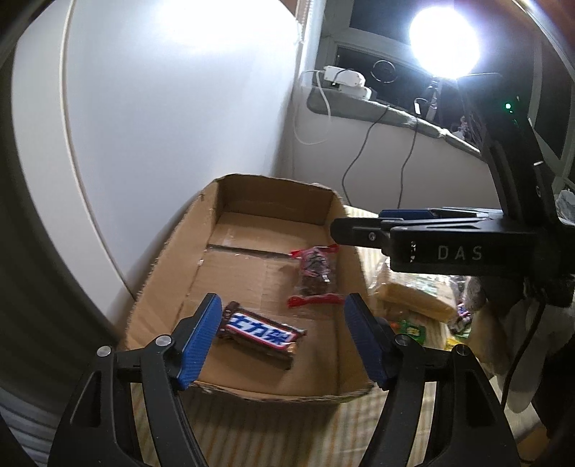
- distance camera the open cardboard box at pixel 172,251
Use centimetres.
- approximately 18.5 centimetres
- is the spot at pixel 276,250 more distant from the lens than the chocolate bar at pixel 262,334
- yes
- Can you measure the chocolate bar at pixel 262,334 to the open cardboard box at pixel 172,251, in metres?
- approximately 0.109 metres
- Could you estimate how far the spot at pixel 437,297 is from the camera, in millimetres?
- approximately 198 millimetres
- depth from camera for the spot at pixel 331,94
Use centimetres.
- approximately 50.2 centimetres
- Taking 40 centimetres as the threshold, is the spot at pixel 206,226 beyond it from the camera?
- no
